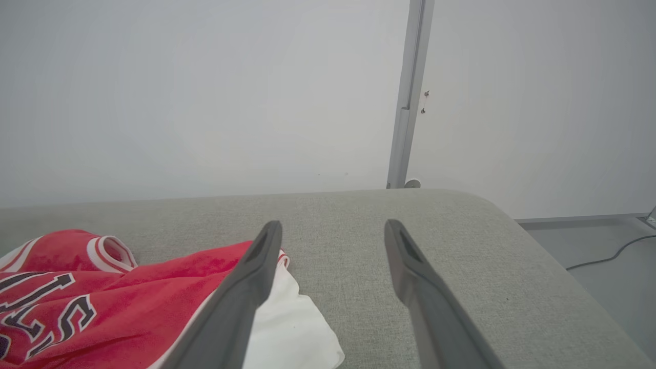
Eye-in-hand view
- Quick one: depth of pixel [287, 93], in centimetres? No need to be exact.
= 51
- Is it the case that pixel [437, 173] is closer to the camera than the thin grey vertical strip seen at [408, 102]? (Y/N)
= N
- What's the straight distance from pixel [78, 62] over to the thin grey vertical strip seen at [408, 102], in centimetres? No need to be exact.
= 66
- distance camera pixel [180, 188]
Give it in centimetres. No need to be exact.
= 59
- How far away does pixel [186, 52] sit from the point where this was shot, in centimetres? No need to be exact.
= 45
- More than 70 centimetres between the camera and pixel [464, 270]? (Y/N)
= N
